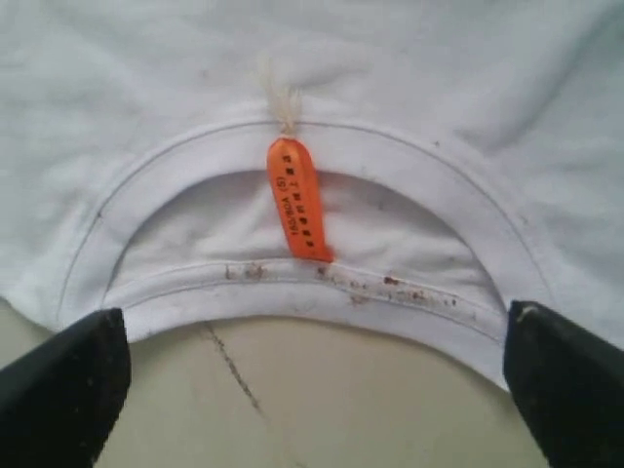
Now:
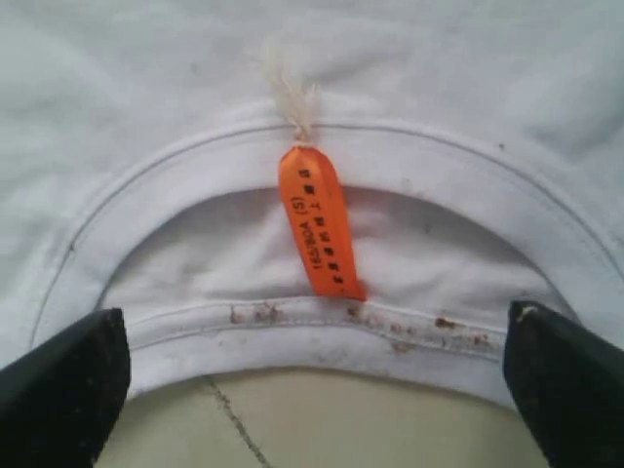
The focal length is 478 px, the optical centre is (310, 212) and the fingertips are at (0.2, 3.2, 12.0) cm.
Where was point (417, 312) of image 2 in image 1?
[370, 272]
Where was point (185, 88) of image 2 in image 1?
[195, 87]
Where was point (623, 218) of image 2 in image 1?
[525, 203]
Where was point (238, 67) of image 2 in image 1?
[237, 73]
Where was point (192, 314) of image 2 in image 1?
[195, 271]
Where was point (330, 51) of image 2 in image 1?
[309, 63]
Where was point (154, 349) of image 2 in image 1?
[163, 299]
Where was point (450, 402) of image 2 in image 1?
[394, 344]
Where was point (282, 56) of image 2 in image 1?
[272, 66]
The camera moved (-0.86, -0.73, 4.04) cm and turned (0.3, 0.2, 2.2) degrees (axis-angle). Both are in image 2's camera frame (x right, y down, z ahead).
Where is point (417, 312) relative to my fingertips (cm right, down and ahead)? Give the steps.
In image 1: (370, 272)
Lens distortion: small
With the camera's turn undone = (370, 272) rotated by (-0.3, -0.2, -2.2) degrees = (371, 272)
Parallax in x = 371 - 417 = -46 px
Pixels from centre = 371 - 310 = 61 px
Depth = (focal length × move right - pixels from centre × move ahead) / parallax = (478 × (-0.86) - 61 × 4.04) / (-46) = (-411.08 - 246.44) / (-46) = -657.52 / (-46) = 14.3 cm
Right of the camera = (x - centre x) × depth / focal length = (417 - 310) × 14.3 / 478 = 3.2 cm
Down from the camera = (y - centre y) × depth / focal length = (312 - 212) × 14.3 / 478 = 3.0 cm
Offset = (right, down, depth) - fingertips = (3.2, 3.0, 14.3) - (0.2, 3.2, 12.0) = (3.0, -0.2, 2.3) cm
Between the fingers? no
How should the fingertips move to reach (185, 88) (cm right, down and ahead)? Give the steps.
In image 1: (195, 87)
Lens distortion: small
With the camera's turn undone = (195, 87) rotated by (-0.3, -0.2, -2.2) degrees = (189, 94)
Parallax in y = 94 - 88 = 6 px, too small to triangulate
Depth ≈ 15.3 cm
Right of the camera = (x - centre x) × depth / focal length = (185 - 310) × 15.3 / 478 = -4.0 cm
Down from the camera = (y - centre y) × depth / focal length = (88 - 212) × 15.3 / 478 = -4.0 cm
Offset = (right, down, depth) - fingertips = (-4.0, -4.0, 15.3) - (0.2, 3.2, 12.0) = (-4.2, -7.2, 3.3) cm
Between the fingers? no
